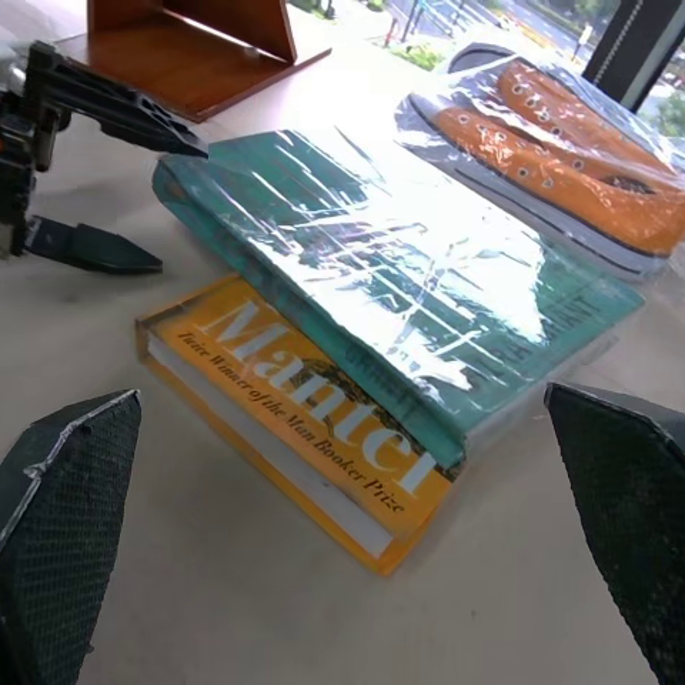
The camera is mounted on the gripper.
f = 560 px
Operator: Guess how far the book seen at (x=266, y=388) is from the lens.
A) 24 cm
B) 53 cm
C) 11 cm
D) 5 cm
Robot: A
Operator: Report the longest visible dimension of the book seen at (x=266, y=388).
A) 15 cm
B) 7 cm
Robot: A
